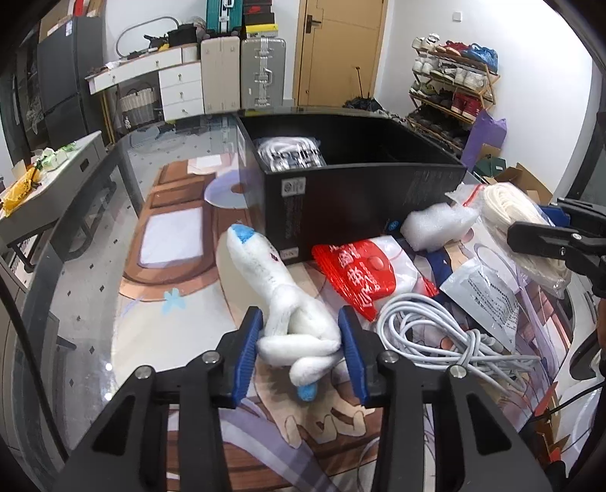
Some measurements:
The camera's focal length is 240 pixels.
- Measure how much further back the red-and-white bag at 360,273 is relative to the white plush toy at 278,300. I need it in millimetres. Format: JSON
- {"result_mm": 30}
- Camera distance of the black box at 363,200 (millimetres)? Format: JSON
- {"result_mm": 139}
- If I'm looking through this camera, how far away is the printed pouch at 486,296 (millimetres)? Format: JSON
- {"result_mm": 140}
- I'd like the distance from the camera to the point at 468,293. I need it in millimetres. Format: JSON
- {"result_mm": 141}
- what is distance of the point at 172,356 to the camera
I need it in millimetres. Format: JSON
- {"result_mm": 110}
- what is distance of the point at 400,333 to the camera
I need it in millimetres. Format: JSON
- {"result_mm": 120}
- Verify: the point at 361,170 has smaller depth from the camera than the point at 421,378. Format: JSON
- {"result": false}
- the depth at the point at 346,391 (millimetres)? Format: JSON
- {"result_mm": 107}
